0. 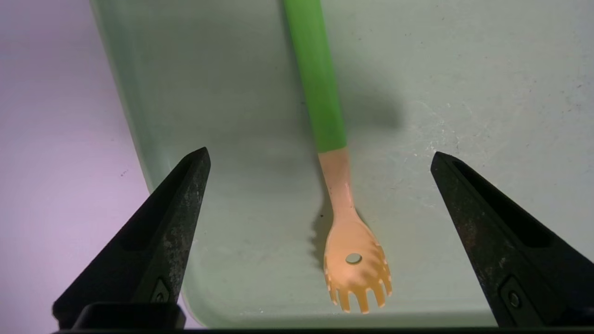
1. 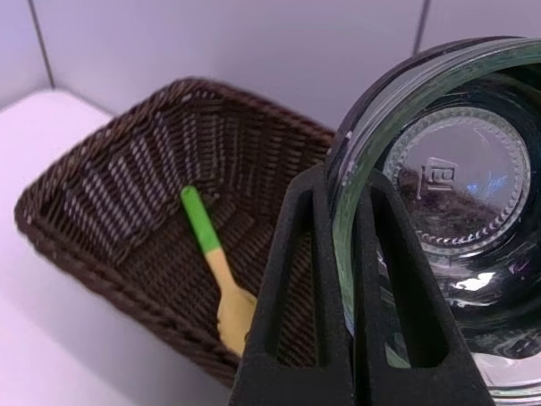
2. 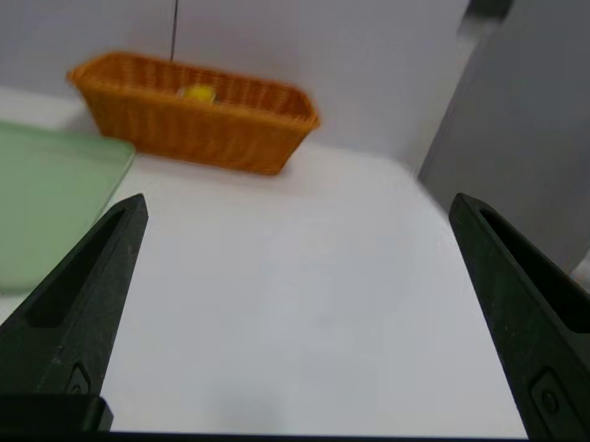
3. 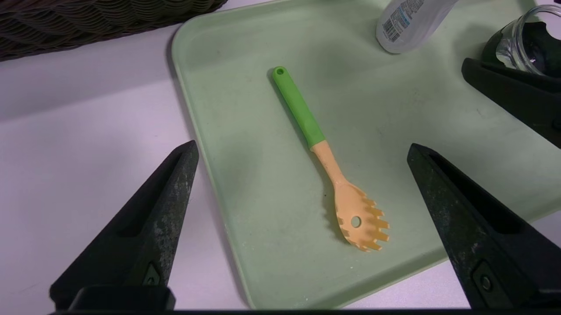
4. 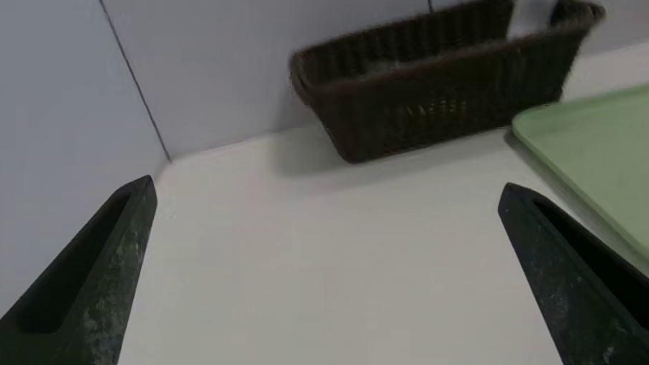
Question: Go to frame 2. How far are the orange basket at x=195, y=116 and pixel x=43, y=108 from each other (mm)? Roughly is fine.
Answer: Roughly 272 mm.

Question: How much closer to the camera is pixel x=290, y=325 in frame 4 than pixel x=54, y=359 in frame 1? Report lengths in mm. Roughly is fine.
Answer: 99 mm.

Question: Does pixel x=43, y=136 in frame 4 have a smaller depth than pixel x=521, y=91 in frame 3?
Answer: No.

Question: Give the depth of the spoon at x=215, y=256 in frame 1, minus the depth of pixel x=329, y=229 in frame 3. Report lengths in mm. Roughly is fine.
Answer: 202 mm.

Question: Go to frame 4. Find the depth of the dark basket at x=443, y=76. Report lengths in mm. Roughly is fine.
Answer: Roughly 445 mm.

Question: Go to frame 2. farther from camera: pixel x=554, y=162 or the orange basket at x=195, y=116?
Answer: Pixel x=554, y=162.

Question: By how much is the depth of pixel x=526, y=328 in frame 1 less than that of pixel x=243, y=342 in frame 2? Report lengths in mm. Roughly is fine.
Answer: 148 mm.

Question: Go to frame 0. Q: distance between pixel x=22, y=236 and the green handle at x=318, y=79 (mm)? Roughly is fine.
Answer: Roughly 206 mm.

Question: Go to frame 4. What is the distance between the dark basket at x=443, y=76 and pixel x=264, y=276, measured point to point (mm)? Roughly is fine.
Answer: Roughly 247 mm.

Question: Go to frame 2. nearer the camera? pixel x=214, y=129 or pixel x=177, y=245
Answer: Pixel x=177, y=245.

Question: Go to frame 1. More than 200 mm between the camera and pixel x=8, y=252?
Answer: Yes.

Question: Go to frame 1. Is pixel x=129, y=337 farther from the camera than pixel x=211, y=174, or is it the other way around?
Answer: Pixel x=211, y=174.

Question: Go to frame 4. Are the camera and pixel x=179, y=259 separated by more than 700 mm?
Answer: No.

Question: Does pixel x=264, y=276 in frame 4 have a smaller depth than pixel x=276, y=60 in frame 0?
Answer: No.

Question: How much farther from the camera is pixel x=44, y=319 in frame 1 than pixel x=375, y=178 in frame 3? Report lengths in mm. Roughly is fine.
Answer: 181 mm.

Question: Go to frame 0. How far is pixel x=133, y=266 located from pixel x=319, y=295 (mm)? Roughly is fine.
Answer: Roughly 148 mm.

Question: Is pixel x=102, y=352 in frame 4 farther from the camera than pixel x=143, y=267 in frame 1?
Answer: No.

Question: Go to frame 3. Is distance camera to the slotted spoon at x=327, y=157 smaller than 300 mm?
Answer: Yes.

